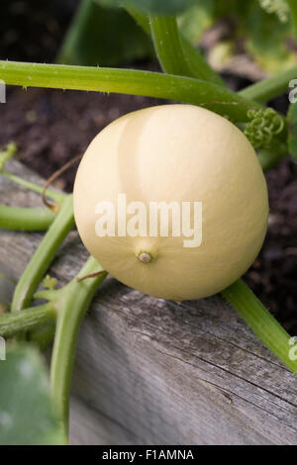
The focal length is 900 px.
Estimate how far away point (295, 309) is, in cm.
73.8
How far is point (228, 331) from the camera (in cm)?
60.3
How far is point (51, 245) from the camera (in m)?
0.673
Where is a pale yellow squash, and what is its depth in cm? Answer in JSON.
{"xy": [179, 178], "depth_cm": 53.2}
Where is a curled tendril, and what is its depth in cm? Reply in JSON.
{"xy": [262, 127], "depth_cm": 63.9}
